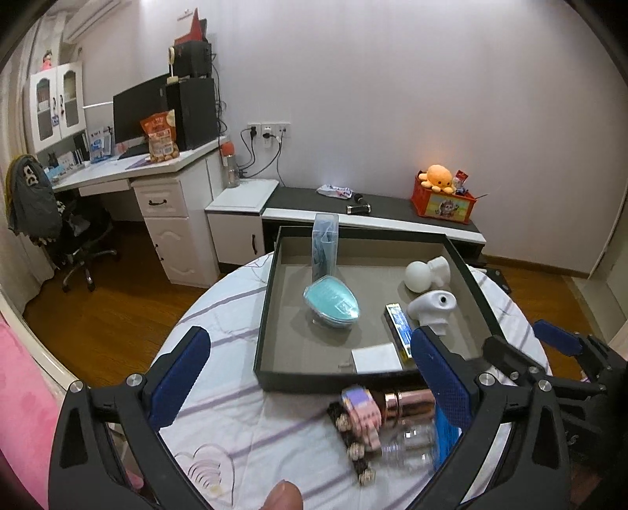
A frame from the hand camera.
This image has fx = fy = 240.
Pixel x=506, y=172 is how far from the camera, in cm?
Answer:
Maybe 109.1 cm.
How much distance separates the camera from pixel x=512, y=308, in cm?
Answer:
Maybe 29.6 cm.
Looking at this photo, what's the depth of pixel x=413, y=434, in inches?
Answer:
I'd estimate 6.6 in.
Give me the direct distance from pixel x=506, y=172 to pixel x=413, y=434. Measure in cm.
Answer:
Approximately 165.6 cm.
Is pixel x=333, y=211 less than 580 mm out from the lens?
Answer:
no
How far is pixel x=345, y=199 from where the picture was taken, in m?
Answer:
Around 1.259 m.
